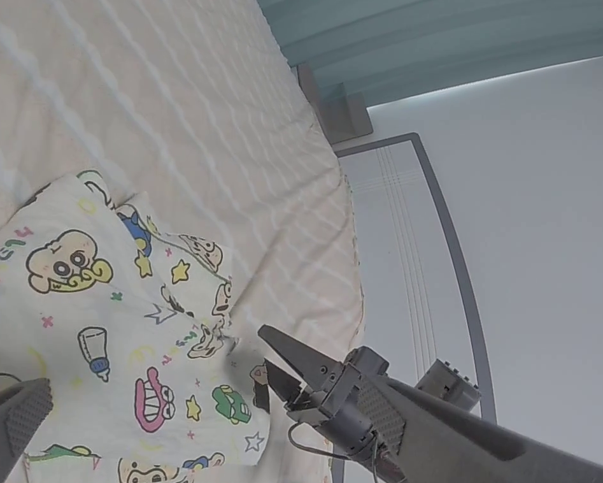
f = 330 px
### What is the true 3D distance from the spot at pixel (x=223, y=452) to the spot at pixel (x=101, y=387)?
1) 315 millimeters 2) 638 millimeters 3) 155 millimeters 4) 1295 millimeters
3

### What's the depth of the spot at pixel (x=30, y=121) in this frame?
1) 169 millimeters 2) 238 millimeters 3) 119 millimeters
1

### what depth is the spot at pixel (x=223, y=452) at
1) 122 millimeters 2) 265 millimeters
2

### What's the camera-distance offset of the spot at pixel (x=339, y=29) beyond the spot at pixel (x=212, y=65)?
1) 1851 millimeters 2) 455 millimeters 3) 918 millimeters 4) 225 millimeters
3

### Judging by depth only, is the spot at pixel (x=304, y=99) nearer to the viewer than the spot at pixel (x=101, y=387)?
1) Yes 2) No
2

### Estimate how far from the lens the spot at pixel (x=311, y=368) is.
1) 75 millimeters 2) 287 millimeters 3) 147 millimeters 4) 39 millimeters
2

### how far between the spot at pixel (x=304, y=99) and the spot at pixel (x=30, y=121)
1) 1211 millimeters 2) 2360 millimeters 3) 8972 millimeters 4) 4602 millimeters
1

